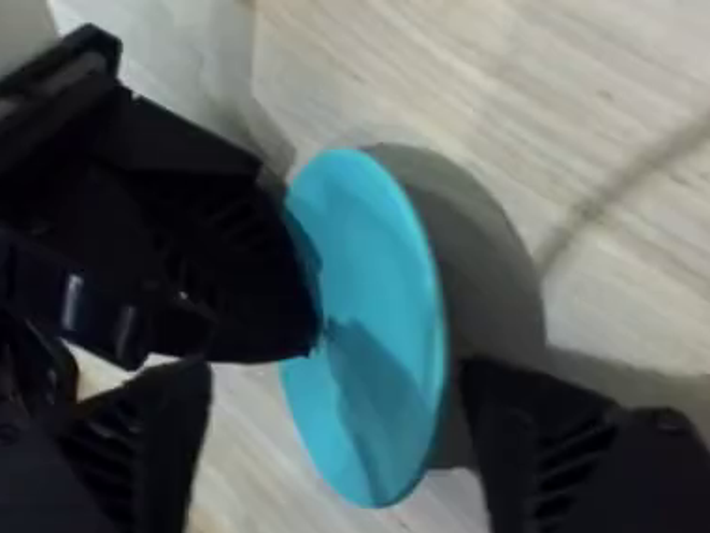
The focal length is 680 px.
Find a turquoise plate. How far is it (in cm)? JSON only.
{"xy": [369, 346], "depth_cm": 21.9}
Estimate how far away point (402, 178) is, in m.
0.222
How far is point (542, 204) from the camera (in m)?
0.192
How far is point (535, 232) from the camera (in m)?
0.196
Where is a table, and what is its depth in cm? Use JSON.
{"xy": [660, 187], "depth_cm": 17.0}
